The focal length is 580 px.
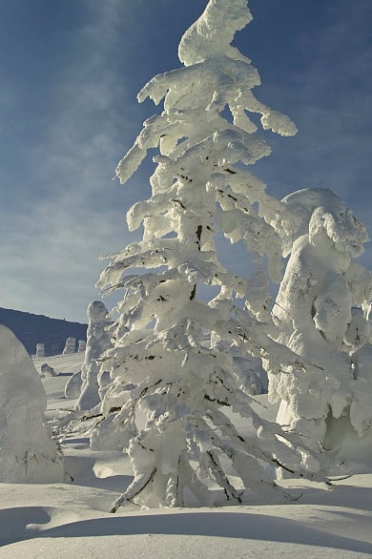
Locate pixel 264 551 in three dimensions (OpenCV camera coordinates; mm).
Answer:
(496, 1717, 3683)

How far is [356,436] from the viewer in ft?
37.2

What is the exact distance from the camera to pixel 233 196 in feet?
24.7

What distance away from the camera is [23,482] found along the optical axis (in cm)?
995

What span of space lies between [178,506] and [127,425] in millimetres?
1097

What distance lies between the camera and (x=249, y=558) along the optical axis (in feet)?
11.6

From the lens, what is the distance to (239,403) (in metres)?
6.98

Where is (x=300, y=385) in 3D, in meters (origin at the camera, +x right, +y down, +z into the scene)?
(2.10, 1.94, 10.74)

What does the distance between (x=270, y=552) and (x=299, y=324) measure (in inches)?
328

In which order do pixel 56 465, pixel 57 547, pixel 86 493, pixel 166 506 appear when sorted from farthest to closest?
pixel 56 465, pixel 86 493, pixel 166 506, pixel 57 547

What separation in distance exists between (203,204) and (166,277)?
42.9 inches

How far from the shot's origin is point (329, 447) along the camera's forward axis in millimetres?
11635

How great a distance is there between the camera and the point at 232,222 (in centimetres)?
749

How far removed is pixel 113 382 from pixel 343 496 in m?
2.98

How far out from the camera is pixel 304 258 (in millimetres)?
11867

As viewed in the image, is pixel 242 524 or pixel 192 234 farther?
pixel 192 234

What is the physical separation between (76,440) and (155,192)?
30.8 ft

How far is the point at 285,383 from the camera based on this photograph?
11.0 m

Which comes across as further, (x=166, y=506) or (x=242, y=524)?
(x=166, y=506)

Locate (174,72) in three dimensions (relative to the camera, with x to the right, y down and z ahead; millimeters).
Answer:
(-159, -2720, 7740)

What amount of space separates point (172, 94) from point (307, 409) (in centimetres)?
621

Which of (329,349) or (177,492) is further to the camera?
(329,349)

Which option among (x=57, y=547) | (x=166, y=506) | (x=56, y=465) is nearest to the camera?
(x=57, y=547)
